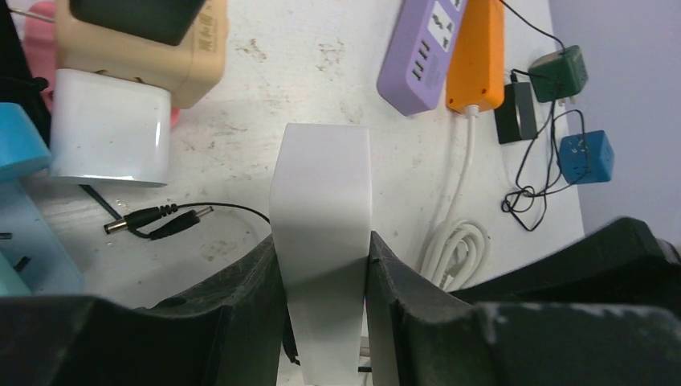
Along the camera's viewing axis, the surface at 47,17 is 143 millimetres out.
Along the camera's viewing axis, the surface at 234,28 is 227 millimetres out.
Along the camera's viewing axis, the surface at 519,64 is 499 millimetres out.
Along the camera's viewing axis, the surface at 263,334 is 97 millimetres out.
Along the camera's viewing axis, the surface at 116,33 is 120 millimetres out.
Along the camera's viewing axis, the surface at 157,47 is 129 millimetres out.
